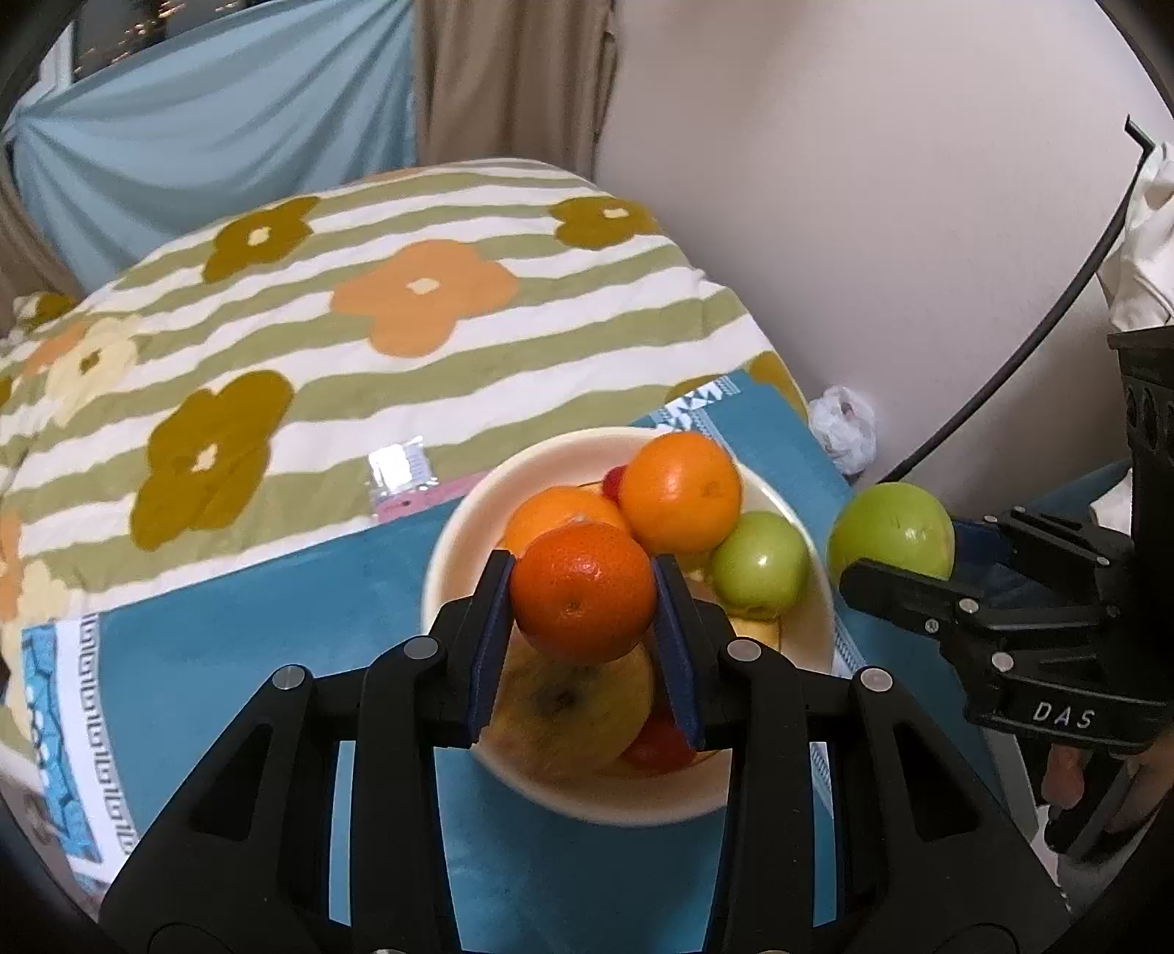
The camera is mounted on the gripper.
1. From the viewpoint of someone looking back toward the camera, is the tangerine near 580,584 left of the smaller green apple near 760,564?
no
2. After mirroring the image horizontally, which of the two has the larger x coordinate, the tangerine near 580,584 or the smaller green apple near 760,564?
the tangerine
